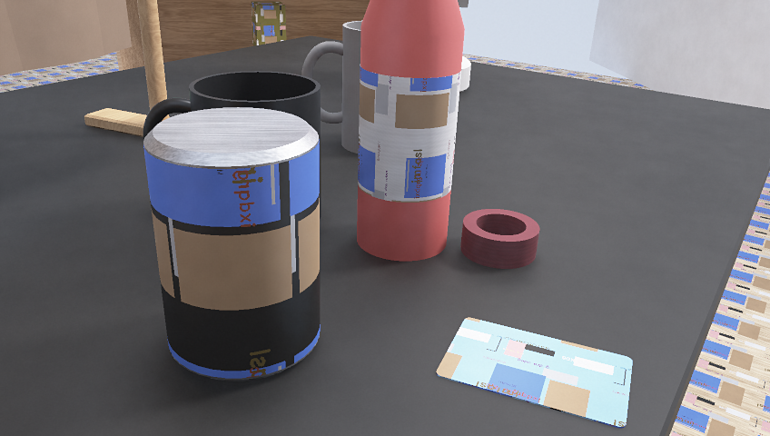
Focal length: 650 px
* **3D distance between the can at (x=237, y=239) and the card at (x=540, y=371):** 6.2 inches
* **depth reading for the card at (x=540, y=371):** 12.3 inches
* **farther object (the point at (x=347, y=44) | the can at (x=237, y=239)):** The point at (x=347, y=44)
* **how much farther the point at (x=642, y=219) is than the point at (x=272, y=300):** 7.8 inches
* **distance between the point at (x=642, y=219) and the point at (x=347, y=44):** 11.0 inches
* **distance from camera to the point at (x=431, y=6):** 13.8 inches
* **the point at (x=255, y=124) depth:** 11.3 inches
* **the point at (x=242, y=219) depth estimate:** 10.3 inches
